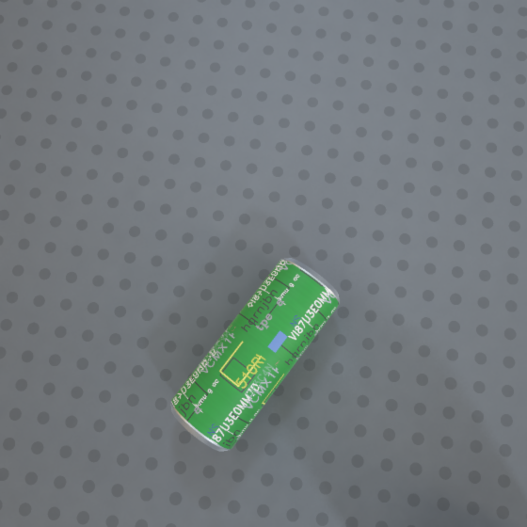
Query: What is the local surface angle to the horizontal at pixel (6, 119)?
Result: 0 degrees
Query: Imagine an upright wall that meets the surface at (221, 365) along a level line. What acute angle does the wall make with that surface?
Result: 62 degrees
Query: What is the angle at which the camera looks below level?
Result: 80 degrees
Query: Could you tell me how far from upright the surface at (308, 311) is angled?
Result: 64 degrees
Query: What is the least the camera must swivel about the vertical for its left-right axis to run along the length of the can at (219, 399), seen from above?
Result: 52 degrees
